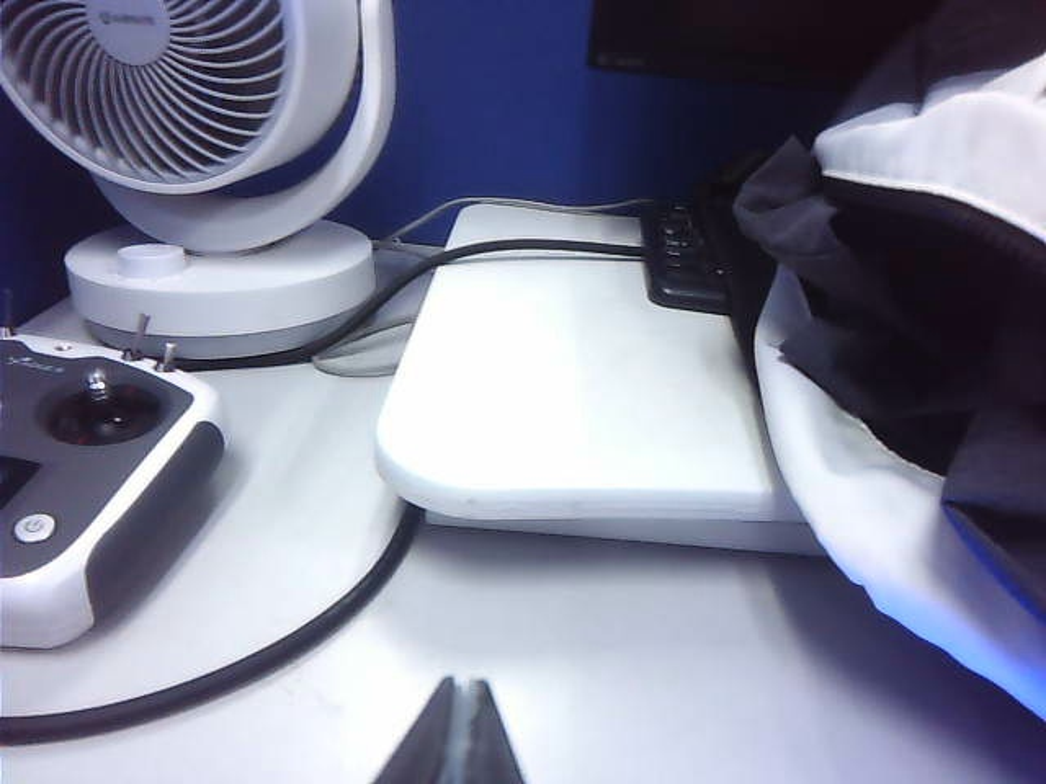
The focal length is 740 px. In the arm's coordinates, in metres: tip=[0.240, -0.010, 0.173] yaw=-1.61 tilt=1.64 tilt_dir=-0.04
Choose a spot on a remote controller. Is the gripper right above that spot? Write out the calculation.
Remote controller: pixel (82, 474)
Going straight down, the gripper lands: below the image
Offset right in the image ≈ -0.165 m
Offset up in the image ≈ 0.181 m
Image right, in the arm's axes = (cos(yaw), sin(yaw)) = (cos(-1.61), sin(-1.61)) = (-0.039, -0.999)
Image up, in the arm's axes = (-sin(yaw), cos(yaw)) = (0.999, -0.039)
Move = offset right * image right + offset up * image up = -0.165 * (-0.039, -0.999) + 0.181 * (0.999, -0.039) = (0.187, 0.158) m
Target = tip + move = (0.240, -0.010) + (0.187, 0.158) = (0.427, 0.148) m
Length of the move = sqrt(0.187^2 + 0.158^2) = 0.245 m
Lined up (within 0.02 m)? 0.245 >= 0.02, so no
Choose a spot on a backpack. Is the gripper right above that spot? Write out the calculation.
Backpack: pixel (867, 508)
Going straight down, the gripper lands: below the image
Offset right in the image ≈ 0.129 m
Offset up in the image ≈ 0.152 m
Image right, in the arm's axes = (cos(yaw), sin(yaw)) = (cos(-1.61), sin(-1.61)) = (-0.039, -0.999)
Image up, in the arm's axes = (-sin(yaw), cos(yaw)) = (0.999, -0.039)
Move = offset right * image right + offset up * image up = 0.129 * (-0.039, -0.999) + 0.152 * (0.999, -0.039) = (0.147, -0.135) m
Target = tip + move = (0.240, -0.010) + (0.147, -0.135) = (0.387, -0.145) m
Length of the move = sqrt(0.147^2 + (-0.135)^2) = 0.200 m
Lined up (within 0.02 m)? 0.200 >= 0.02, so no
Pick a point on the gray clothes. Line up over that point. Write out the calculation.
Gray clothes: pixel (818, 278)
Going straight down, the gripper lands: below the image
Offset right in the image ≈ 0.126 m
Offset up in the image ≈ 0.232 m
Image right, in the arm's axes = (cos(yaw), sin(yaw)) = (cos(-1.61), sin(-1.61)) = (-0.039, -0.999)
Image up, in the arm's axes = (-sin(yaw), cos(yaw)) = (0.999, -0.039)
Move = offset right * image right + offset up * image up = 0.126 * (-0.039, -0.999) + 0.232 * (0.999, -0.039) = (0.227, -0.135) m
Target = tip + move = (0.240, -0.010) + (0.227, -0.135) = (0.467, -0.145) m
Length of the move = sqrt(0.227^2 + (-0.135)^2) = 0.264 m
Lined up before the move (within 0.02 m)? 0.264 >= 0.02, so no
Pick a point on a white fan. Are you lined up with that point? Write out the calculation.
White fan: pixel (214, 147)
Going straight down, the gripper lands: below the image
Offset right in the image ≈ -0.185 m
Offset up in the image ≈ 0.393 m
Image right, in the arm's axes = (cos(yaw), sin(yaw)) = (cos(-1.61), sin(-1.61)) = (-0.039, -0.999)
Image up, in the arm's axes = (-sin(yaw), cos(yaw)) = (0.999, -0.039)
Move = offset right * image right + offset up * image up = -0.185 * (-0.039, -0.999) + 0.393 * (0.999, -0.039) = (0.400, 0.169) m
Target = tip + move = (0.240, -0.010) + (0.400, 0.169) = (0.640, 0.159) m
Length of the move = sqrt(0.400^2 + 0.169^2) = 0.434 m
Lined up (within 0.02 m)? 0.434 >= 0.02, so no
